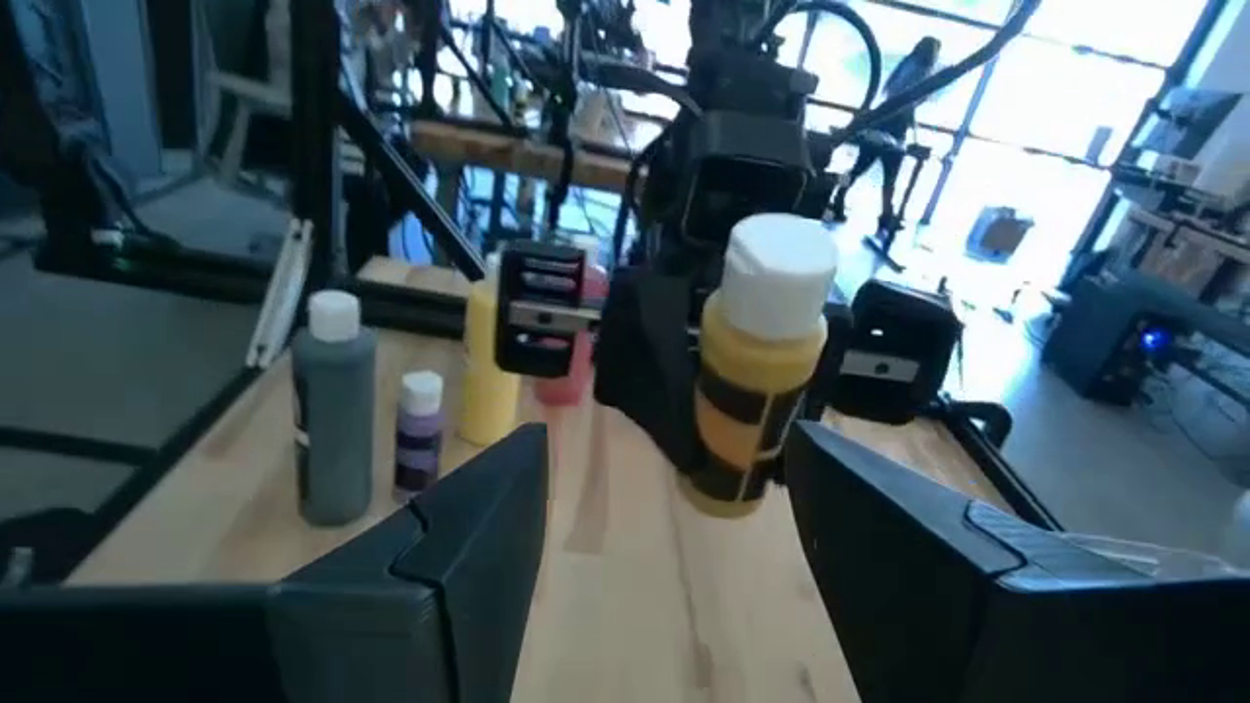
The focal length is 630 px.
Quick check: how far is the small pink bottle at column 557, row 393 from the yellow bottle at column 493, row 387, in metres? About 0.106 m
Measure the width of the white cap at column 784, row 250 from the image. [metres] About 0.025 m
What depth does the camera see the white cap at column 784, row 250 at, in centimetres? About 15.0 cm
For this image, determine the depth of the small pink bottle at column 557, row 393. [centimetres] About 62.2 cm
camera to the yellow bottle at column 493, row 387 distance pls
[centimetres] About 52.7 cm
